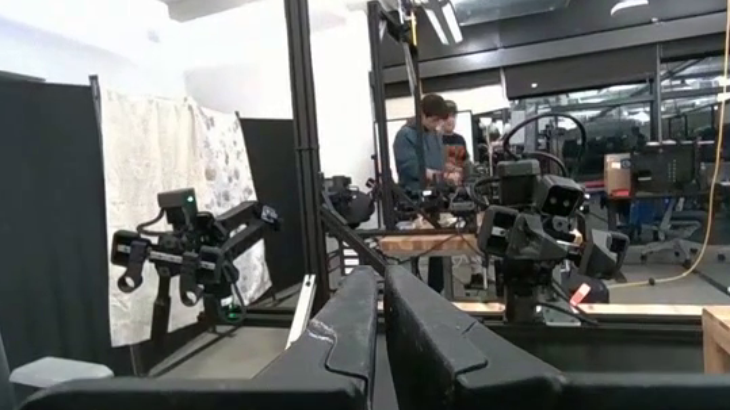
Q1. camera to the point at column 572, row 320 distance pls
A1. 75.3 cm.

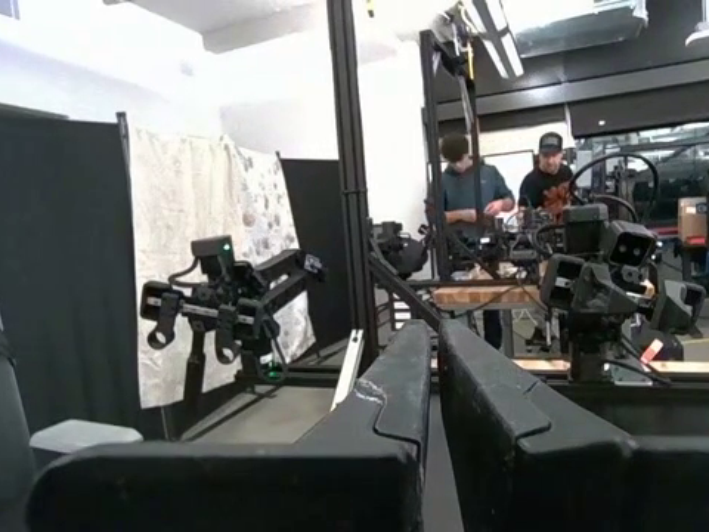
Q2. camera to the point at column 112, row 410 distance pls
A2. 269.4 cm.

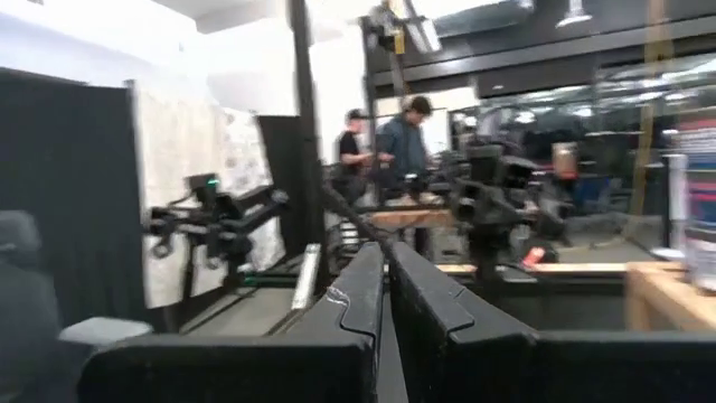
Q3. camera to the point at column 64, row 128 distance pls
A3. 225.3 cm.

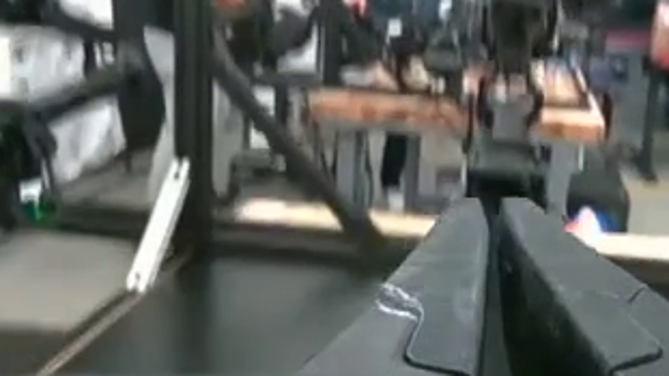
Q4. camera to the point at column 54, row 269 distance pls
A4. 86.3 cm.

